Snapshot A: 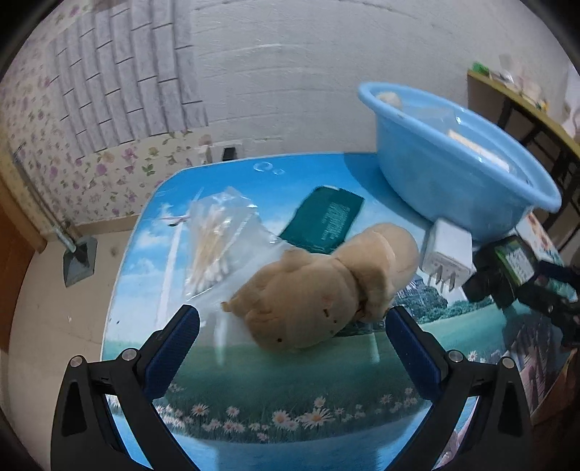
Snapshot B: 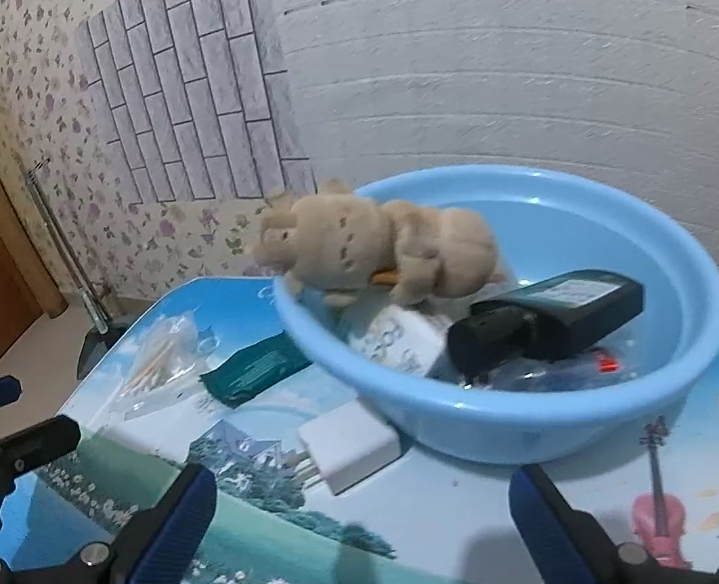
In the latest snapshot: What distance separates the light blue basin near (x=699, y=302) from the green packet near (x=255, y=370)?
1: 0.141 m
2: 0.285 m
2
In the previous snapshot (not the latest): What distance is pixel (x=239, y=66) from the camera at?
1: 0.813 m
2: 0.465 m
2
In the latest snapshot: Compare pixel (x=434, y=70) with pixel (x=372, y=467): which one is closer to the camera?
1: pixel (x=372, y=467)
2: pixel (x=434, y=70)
1
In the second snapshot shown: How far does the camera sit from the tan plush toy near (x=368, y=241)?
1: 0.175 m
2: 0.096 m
1
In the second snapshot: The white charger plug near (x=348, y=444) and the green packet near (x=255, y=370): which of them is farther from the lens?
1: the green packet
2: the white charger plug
1
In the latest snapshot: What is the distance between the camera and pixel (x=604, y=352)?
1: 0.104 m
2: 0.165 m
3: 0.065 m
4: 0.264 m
2
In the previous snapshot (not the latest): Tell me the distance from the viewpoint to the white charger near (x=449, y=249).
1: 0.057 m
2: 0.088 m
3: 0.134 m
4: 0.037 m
3
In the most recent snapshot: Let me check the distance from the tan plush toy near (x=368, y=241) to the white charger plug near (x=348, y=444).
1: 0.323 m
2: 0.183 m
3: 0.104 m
3
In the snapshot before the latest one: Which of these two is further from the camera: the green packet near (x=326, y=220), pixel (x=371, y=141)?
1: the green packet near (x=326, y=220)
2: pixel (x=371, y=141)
2
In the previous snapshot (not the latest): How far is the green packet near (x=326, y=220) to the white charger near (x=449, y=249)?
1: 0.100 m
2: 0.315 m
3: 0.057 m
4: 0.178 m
1
